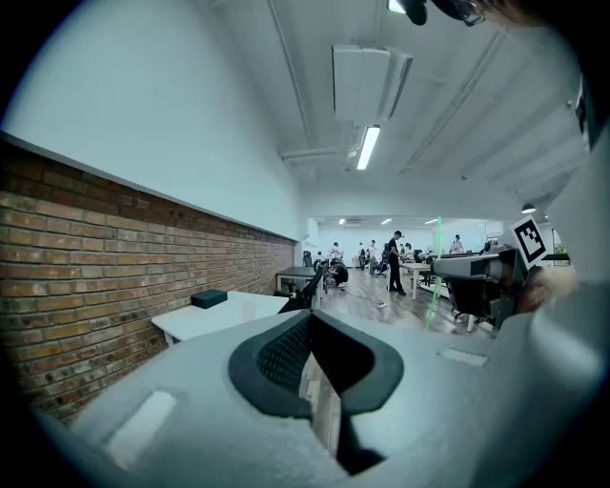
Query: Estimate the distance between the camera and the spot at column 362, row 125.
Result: about 1.50 m
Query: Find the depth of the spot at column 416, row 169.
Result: about 3.25 m
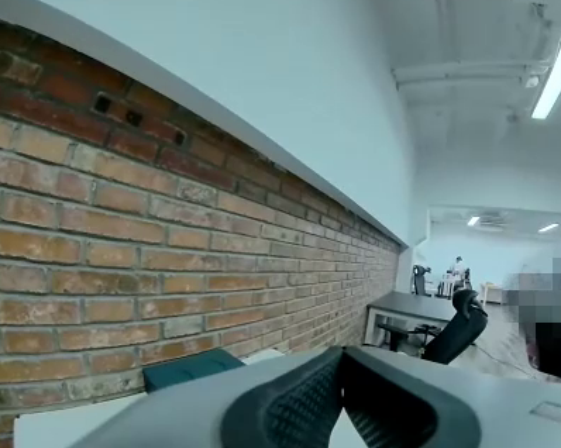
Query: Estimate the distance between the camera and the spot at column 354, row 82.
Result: about 0.93 m
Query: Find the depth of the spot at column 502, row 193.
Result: about 1.88 m
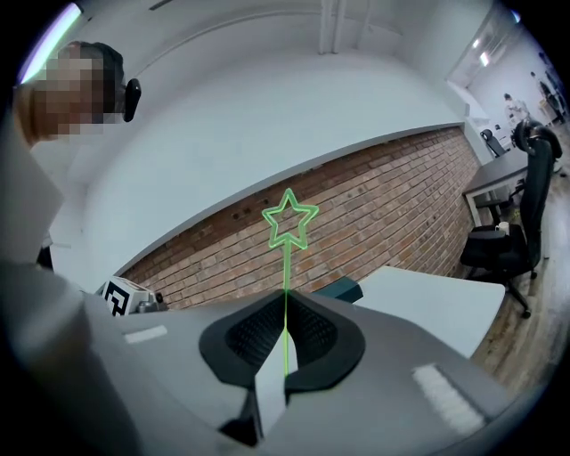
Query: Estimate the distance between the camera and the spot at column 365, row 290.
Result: about 0.54 m
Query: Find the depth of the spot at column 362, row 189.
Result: about 0.73 m
